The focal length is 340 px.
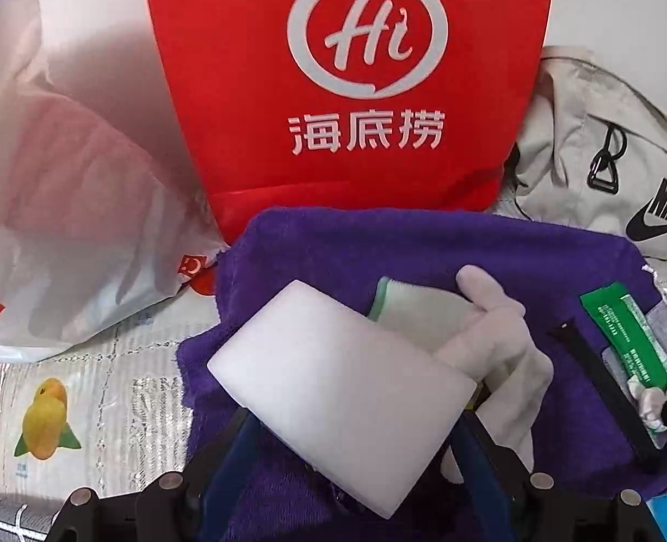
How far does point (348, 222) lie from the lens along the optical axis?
0.22 metres

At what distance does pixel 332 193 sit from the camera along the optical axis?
0.754 ft

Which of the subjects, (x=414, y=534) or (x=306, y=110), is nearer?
(x=414, y=534)

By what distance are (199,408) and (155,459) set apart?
2.95 inches

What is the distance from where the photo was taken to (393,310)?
0.19 metres

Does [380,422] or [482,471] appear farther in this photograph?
[380,422]

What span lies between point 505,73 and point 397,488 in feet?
0.75

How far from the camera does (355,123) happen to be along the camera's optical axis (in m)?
0.19

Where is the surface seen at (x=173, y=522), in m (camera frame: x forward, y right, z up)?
(0.053, -0.038, -0.054)

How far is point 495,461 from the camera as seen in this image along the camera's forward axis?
7.3 cm

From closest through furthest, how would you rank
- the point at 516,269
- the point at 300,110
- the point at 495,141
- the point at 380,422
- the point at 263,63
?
the point at 380,422 → the point at 263,63 → the point at 300,110 → the point at 495,141 → the point at 516,269

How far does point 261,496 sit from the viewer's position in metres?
0.12

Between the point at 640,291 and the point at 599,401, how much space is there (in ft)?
0.39

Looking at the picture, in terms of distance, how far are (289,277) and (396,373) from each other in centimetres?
11.3

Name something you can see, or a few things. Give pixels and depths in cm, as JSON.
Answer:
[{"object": "white glove", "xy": [501, 342], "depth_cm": 13.5}]

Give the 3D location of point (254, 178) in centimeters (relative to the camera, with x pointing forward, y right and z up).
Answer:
(21.5, -5.3, 6.3)

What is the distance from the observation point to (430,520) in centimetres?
12.3

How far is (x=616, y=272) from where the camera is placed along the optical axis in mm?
216
